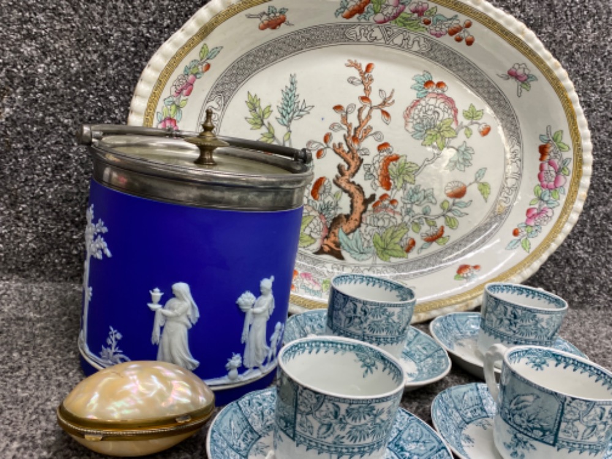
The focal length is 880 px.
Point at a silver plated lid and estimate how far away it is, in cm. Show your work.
Location: (197, 168)
Edge pixels: (79, 142), (307, 182)
Size in pixels = √((307 - 79)² + (182 - 142)²) = 231 px
Real size ≈ 13.5 cm
Depth = focal length × real size / size in pixels = 880 × 13.5 / 231 = 51.4 cm
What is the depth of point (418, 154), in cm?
71.6
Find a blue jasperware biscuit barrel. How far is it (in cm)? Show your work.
Location: (188, 252)
Edge pixels: (181, 132), (220, 404)
Size in pixels = √((220 - 181)² + (404 - 132)²) = 275 px
Real size ≈ 16.1 cm
Depth = focal length × real size / size in pixels = 880 × 16.1 / 275 = 51.5 cm
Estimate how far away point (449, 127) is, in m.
0.714
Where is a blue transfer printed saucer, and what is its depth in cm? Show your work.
Location: (411, 358)
Edge pixels: (287, 319), (449, 368)
Size in pixels = √((449 - 287)² + (368 - 319)²) = 169 px
Real size ≈ 12.0 cm
Depth = focal length × real size / size in pixels = 880 × 12.0 / 169 = 62.5 cm
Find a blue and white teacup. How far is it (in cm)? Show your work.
Location: (370, 311)
Edge pixels: (329, 295), (409, 326)
Size in pixels = √((409 - 329)² + (326 - 295)²) = 86 px
Real size ≈ 5.6 cm
Depth = focal length × real size / size in pixels = 880 × 5.6 / 86 = 57.3 cm
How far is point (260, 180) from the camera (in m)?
0.498
